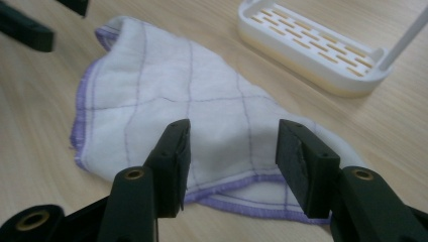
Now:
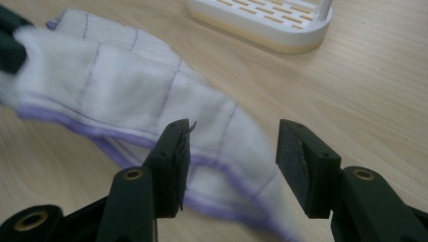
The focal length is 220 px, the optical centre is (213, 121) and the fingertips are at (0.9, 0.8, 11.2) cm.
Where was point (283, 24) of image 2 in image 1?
[337, 65]
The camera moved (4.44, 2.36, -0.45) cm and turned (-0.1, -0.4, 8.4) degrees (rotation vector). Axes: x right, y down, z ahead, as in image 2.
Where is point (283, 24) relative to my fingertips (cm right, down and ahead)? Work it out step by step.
Match in image 1: (337, 65)
Lens distortion: small
Corrected for the turn = (337, 65) rotated by (0.1, 0.4, -8.4) degrees = (329, 47)
Parallax in x = 329 - 283 = 46 px
Pixels from centre = 329 - 213 = 116 px
Depth = (focal length × move right - pixels from centre × move ahead) / parallax = (220 × 4.44 - 116 × (-0.45)) / 46 = (976.8 - (-52.2)) / 46 = 1029 / 46 = 22.4 cm
Right of the camera = (x - centre x) × depth / focal length = (283 - 213) × 22.4 / 220 = 7.1 cm
Down from the camera = (y - centre y) × depth / focal length = (24 - 121) × 22.4 / 220 = -9.9 cm
From the fingertips = (right, down, depth) - fingertips = (7.1, -9.9, 22.4) - (0.9, 0.8, 11.2) = (6.2, -10.7, 11.2) cm
Would closing now pinch that exact spot? no
